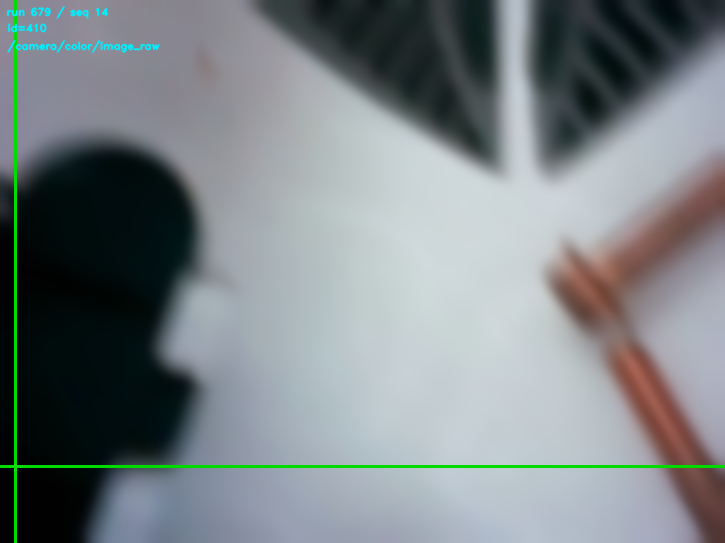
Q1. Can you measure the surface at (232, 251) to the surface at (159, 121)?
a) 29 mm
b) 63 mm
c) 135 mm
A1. b

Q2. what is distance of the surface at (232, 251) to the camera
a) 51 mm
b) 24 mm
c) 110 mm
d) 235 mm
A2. d

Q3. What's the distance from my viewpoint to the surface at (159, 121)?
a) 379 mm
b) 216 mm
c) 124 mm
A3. b

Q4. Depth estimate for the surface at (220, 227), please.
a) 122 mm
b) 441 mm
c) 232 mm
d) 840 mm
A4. c

